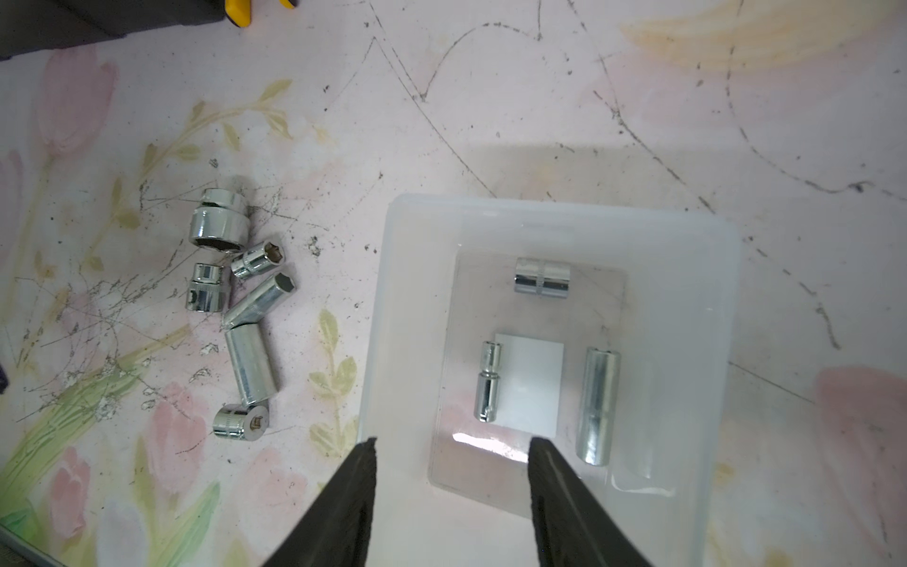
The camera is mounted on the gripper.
Interpolating halfway from the slim chrome socket at pixel (486, 390) toward the short socket at pixel (262, 256), is the new point to the right or left of where you started?
=> Left
Scanning the picture right to left like Arabic text, which would you reach first, the short socket at pixel (262, 256) or the slim chrome socket at pixel (486, 390)?
=> The slim chrome socket
